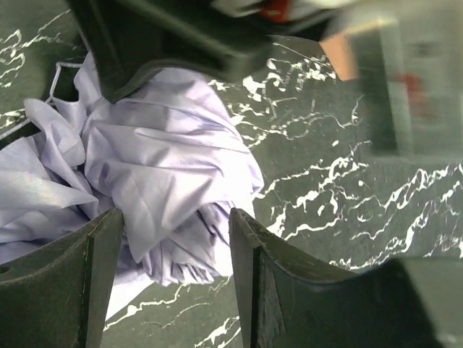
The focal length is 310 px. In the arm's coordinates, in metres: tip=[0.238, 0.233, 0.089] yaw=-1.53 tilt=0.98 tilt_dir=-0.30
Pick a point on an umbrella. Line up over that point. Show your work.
Umbrella: pixel (173, 167)
Going straight down, the gripper lands at: (174, 214)
Offset right in the picture ≈ -0.001 m
Offset up in the picture ≈ 0.022 m
Picture right, in the arm's axes = (cos(yaw), sin(yaw)) = (cos(-1.53), sin(-1.53)) = (0.041, -0.999)
Picture up, in the arm's axes = (-sin(yaw), cos(yaw)) = (0.999, 0.041)
Move = offset right × picture right + offset up × picture up = -0.001 × (0.041, -0.999) + 0.022 × (0.999, 0.041) = (0.022, 0.002) m
Goal = tip + move = (0.238, 0.233) + (0.022, 0.002) = (0.260, 0.235) m
Length of the move = √(0.022² + 0.002²) = 0.022 m
Already lined up (within 0.02 m)? 0.022 ≥ 0.02, so no
